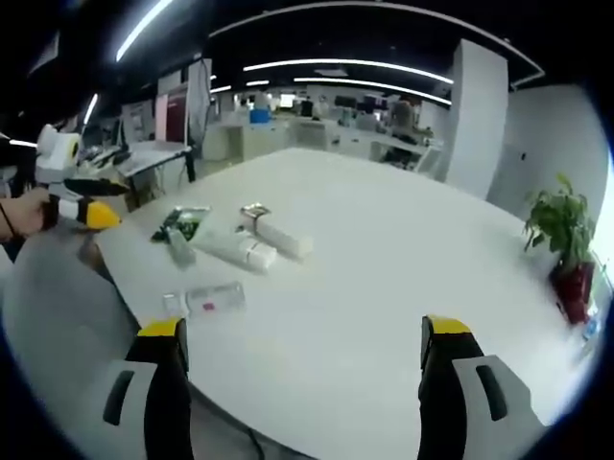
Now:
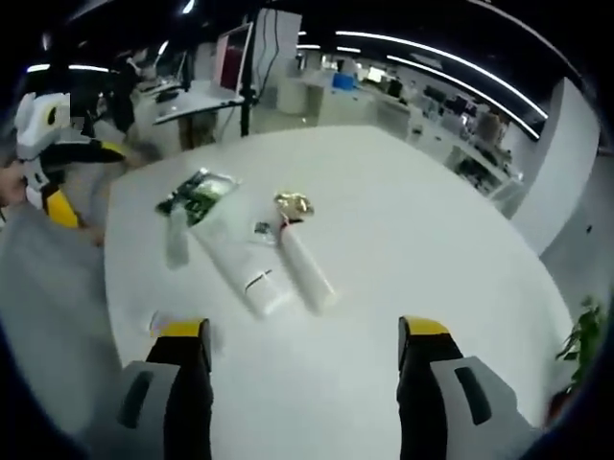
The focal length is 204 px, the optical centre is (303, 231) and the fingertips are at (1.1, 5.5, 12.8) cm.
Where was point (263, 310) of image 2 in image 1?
[263, 266]
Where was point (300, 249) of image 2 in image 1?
[272, 228]
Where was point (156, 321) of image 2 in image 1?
[190, 297]
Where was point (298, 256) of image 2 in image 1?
[272, 232]
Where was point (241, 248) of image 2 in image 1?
[231, 242]
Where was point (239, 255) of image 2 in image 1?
[232, 245]
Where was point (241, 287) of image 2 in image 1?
[242, 260]
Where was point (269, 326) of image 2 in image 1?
[270, 276]
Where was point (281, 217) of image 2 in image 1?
[250, 217]
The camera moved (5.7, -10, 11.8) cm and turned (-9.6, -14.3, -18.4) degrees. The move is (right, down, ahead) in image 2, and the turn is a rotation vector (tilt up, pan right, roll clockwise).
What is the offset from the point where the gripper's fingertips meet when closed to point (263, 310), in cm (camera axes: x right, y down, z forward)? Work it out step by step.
In image 1: (263, 266)
Lens distortion: small
Without the rotation = (263, 266) rotated by (9.6, 14.3, 18.4) degrees = (311, 226)
Shift in y = 226 − 310 = -84 px
Pixels from centre = 226 − 231 = -5 px
Depth = (focal length × move down − pixels from centre × move ahead) / shift = (204 × (-10) − (-5) × 11.8) / (-84) = (-2040 − (-59)) / (-84) = -1981 / (-84) = 23.6 cm
Right of the camera ≈ -5.0 cm
Down from the camera ≈ 9.8 cm
Offset = (right, down, depth) − fingertips = (-5.0, 9.8, 23.6) − (1.1, 5.5, 12.8) = (-6.1, 4.3, 10.8) cm
Would the fingertips close on that exact spot? no
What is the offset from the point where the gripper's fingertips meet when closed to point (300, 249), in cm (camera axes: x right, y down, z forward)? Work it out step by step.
In image 1: (272, 228)
Lens distortion: small
Without the rotation = (272, 228) rotated by (9.6, 14.3, 18.4) degrees = (330, 192)
Shift in y = 192 − 249 = -57 px
Pixels from centre = 192 − 231 = -39 px
Depth = (focal length × move down − pixels from centre × move ahead) / shift = (204 × (-10) − (-39) × 11.8) / (-57) = (-2040 − (-460.2)) / (-57) = -1579.8 / (-57) = 27.7 cm
Right of the camera = (x − centre x) × depth / focal length = (300 − 303) × 27.7 / 204 = -0.4 cm
Down from the camera = (y − centre y) × depth / focal length = (249 − 231) × 27.7 / 204 = 2.4 cm
Offset = (right, down, depth) − fingertips = (-0.4, 2.4, 27.7) − (1.1, 5.5, 12.8) = (-1.5, -3.1, 14.9) cm
Would the fingertips close on that exact spot? no
